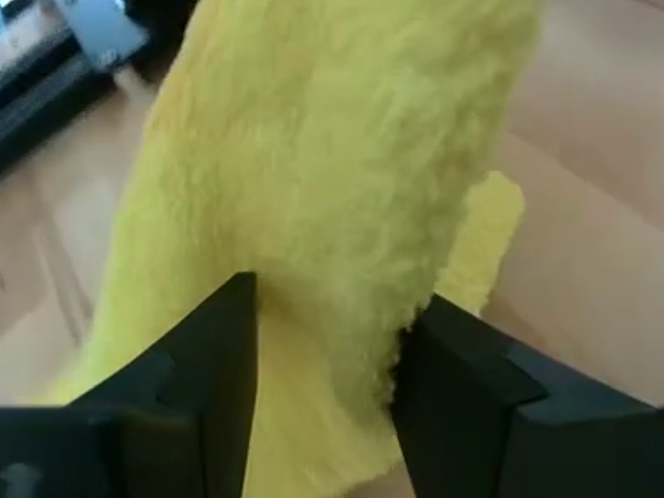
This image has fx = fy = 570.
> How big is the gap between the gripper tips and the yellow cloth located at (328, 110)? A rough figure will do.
approx 4 cm
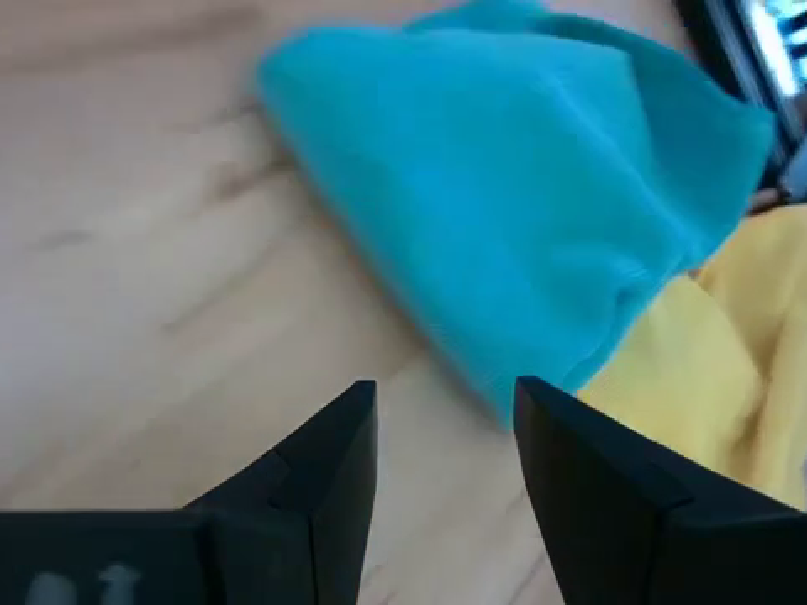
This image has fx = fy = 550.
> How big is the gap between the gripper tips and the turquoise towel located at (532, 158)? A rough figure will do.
approx 12 cm
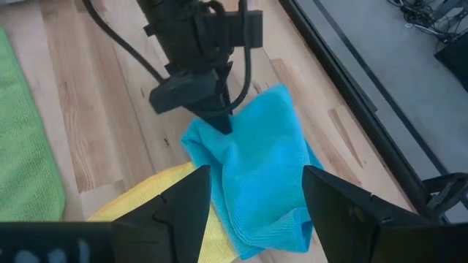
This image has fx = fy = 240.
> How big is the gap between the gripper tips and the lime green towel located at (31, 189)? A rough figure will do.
approx 25 cm
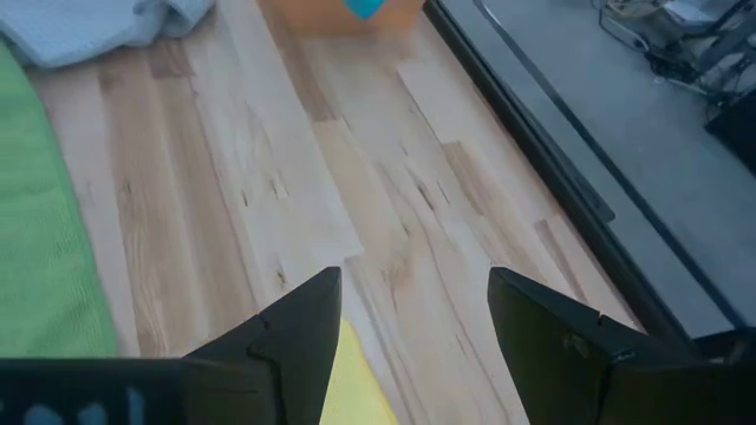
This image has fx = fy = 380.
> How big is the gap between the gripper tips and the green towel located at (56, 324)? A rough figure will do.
approx 27 cm
